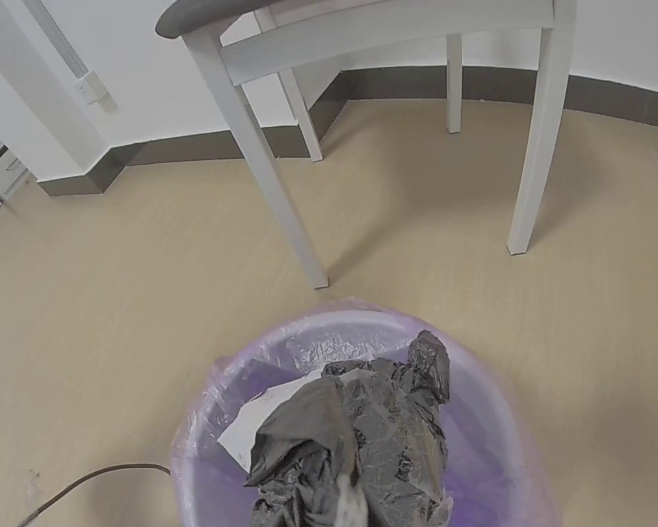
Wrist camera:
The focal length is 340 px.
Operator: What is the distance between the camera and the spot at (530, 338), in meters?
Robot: Around 0.426 m.
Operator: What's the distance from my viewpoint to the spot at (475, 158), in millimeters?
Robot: That's 676 mm.
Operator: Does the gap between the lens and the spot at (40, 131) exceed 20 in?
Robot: Yes.
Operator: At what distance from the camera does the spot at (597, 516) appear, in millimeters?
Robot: Maybe 264 mm.
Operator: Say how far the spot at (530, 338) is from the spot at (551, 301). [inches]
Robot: Close to 2.9 in.
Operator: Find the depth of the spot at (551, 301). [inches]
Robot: 17.7 in or so.
